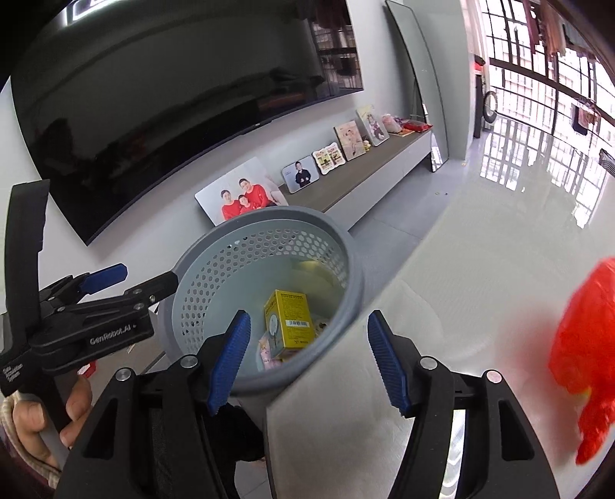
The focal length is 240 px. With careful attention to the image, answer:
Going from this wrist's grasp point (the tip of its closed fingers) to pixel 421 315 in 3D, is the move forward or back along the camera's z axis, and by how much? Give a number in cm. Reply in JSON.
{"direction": "forward", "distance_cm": 4.1}

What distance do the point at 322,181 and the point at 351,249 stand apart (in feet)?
2.809

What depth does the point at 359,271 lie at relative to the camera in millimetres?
237

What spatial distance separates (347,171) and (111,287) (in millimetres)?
1136

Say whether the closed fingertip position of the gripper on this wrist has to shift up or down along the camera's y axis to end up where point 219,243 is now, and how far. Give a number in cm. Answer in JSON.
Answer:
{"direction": "up", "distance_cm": 6.5}

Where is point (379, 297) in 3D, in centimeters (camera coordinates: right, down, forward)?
(5.9, 3.0, 19.0)

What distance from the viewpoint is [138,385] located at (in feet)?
0.199

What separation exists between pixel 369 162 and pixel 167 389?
122.8cm

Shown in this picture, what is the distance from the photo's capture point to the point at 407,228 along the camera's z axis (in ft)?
4.137

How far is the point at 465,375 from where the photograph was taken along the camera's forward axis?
7.0cm

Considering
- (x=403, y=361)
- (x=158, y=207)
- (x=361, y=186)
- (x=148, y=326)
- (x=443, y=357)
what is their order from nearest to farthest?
(x=403, y=361) < (x=148, y=326) < (x=443, y=357) < (x=158, y=207) < (x=361, y=186)

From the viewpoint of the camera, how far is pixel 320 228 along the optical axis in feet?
1.033

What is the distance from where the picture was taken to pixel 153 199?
2.210 feet

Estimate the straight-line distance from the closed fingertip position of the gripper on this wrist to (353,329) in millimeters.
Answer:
60

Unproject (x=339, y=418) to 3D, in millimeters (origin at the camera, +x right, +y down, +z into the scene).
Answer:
(21, 105, 132)

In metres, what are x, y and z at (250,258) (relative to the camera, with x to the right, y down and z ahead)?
(-0.100, -0.005, 0.396)

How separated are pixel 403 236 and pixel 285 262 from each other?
100.2cm

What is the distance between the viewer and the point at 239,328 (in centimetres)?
10.3

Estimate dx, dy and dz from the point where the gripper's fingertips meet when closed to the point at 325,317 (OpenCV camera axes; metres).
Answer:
(0.031, 0.071, 0.316)

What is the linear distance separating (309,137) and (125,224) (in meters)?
0.891

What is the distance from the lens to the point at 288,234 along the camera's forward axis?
365mm

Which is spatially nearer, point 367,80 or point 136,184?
point 136,184

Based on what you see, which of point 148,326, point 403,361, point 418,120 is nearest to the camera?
point 403,361

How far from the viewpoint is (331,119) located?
1074mm

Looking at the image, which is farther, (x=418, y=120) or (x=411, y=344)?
(x=418, y=120)

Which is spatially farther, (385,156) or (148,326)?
(385,156)

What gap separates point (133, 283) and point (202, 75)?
78.4 centimetres
